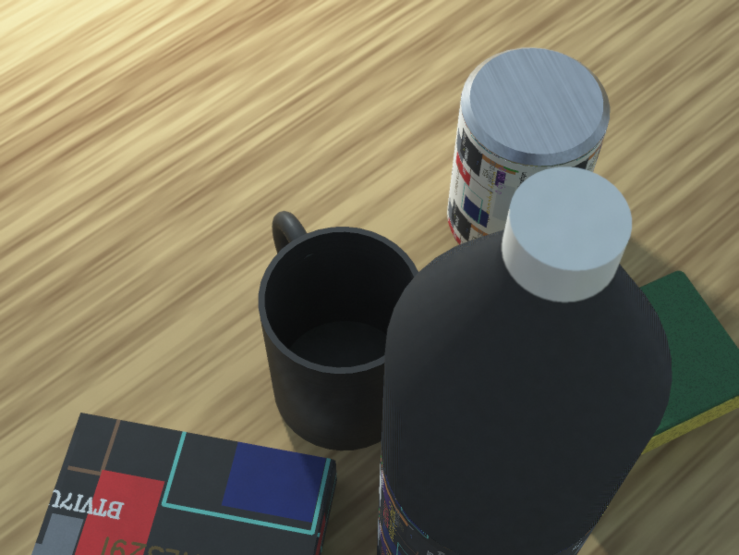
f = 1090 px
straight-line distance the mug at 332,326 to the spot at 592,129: 6.9 inches
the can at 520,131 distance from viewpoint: 20.8 inches
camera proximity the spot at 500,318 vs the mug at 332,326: The spot at 500,318
